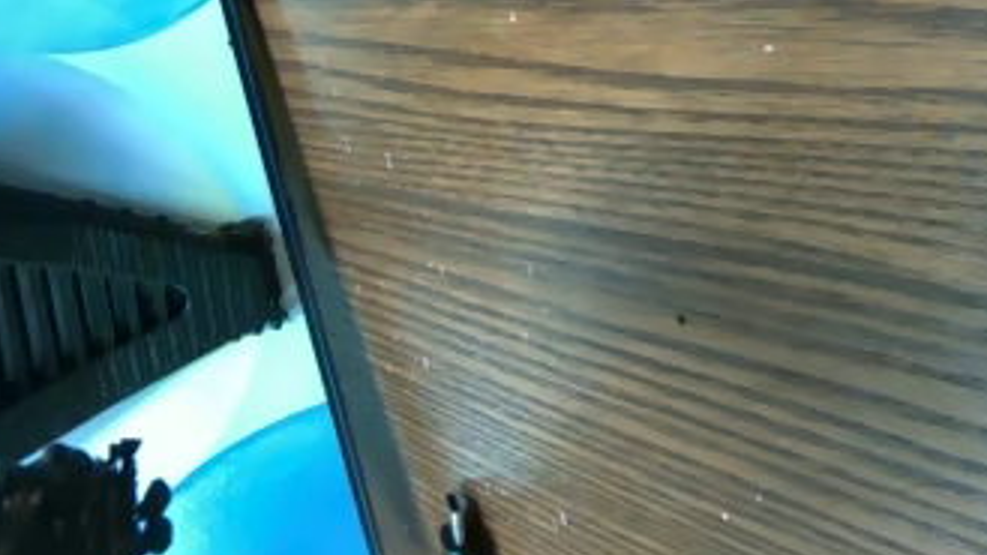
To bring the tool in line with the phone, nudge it left.
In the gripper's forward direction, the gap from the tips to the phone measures 8.7 cm.
